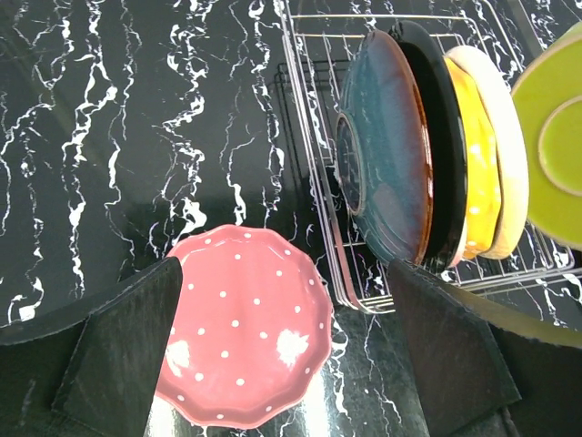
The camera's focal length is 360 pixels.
Direction to move the gripper sideways, toward the pink plate at 249,341: left.
For the dish rack at 318,55 versus the pink plate at 249,341 in the camera frame, the vertical direction is up.
Looking at the dish rack at 318,55, you'd find the gripper off to the left in this shot.
